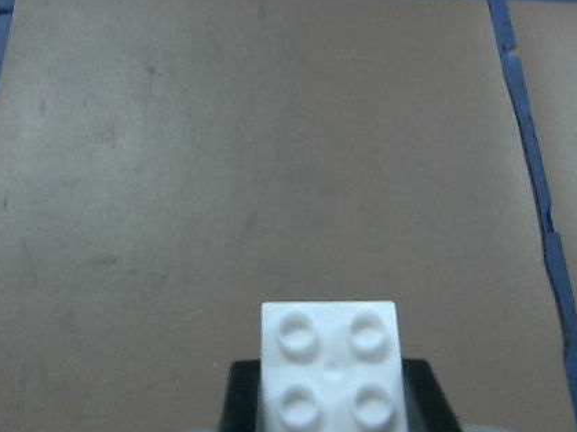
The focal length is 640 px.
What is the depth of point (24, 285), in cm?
24.1
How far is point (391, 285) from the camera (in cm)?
25.5
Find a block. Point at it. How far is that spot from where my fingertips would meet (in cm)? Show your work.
Where the fingertips would meet: at (329, 401), depth ~ 16.0 cm
Block: at (332, 394), depth ~ 14.4 cm
Forward = object depth - fingertip depth = 14.4 - 16.0 = -1.6 cm
Right of the fingertips ~ 0.0 cm
Down from the fingertips ~ -0.7 cm
Total distance = sqrt(forward**2 + right**2 + down**2) = sqrt((-1.6)**2 + 0.0**2 + (-0.7)**2) = 1.7 cm
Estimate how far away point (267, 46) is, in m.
0.303
